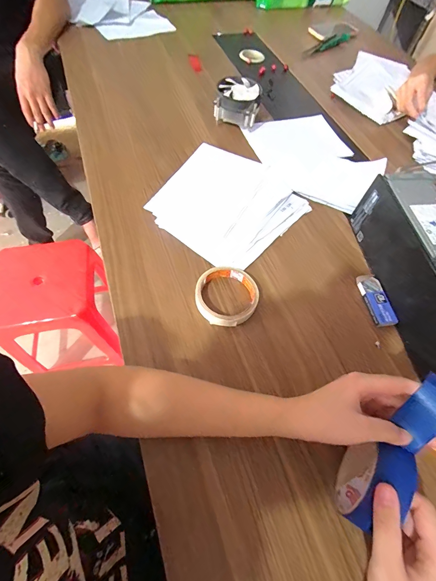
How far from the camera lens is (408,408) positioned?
0.878 ft

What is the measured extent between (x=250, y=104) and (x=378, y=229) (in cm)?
36.4

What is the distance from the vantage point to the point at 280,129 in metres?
0.642

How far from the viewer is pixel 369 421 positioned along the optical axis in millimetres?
258

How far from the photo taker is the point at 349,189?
0.552m

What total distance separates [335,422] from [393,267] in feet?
0.886

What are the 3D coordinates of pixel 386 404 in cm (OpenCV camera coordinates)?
(16.9, 11.5, 28.6)

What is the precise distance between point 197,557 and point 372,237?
1.571ft

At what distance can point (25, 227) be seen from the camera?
1.092 meters

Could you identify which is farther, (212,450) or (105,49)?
(105,49)

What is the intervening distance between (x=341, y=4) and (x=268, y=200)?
110.9cm

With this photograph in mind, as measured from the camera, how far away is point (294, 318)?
41.4cm

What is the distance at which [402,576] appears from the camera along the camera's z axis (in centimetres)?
21.1

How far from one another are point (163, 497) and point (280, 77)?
97.6 cm

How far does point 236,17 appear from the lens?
94.8 cm

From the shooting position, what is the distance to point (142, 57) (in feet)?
2.553

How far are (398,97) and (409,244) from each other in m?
0.474

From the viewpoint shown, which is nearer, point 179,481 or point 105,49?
point 179,481

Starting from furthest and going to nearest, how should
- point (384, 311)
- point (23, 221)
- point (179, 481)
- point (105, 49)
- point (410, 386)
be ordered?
point (23, 221), point (105, 49), point (384, 311), point (179, 481), point (410, 386)

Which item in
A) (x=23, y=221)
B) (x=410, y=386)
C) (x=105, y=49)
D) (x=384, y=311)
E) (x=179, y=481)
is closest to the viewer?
(x=410, y=386)

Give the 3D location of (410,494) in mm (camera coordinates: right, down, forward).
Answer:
(163, 173, 241)

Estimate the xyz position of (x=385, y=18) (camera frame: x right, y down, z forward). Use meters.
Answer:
(1.055, -1.720, 1.793)

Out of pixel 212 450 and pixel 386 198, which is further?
pixel 386 198
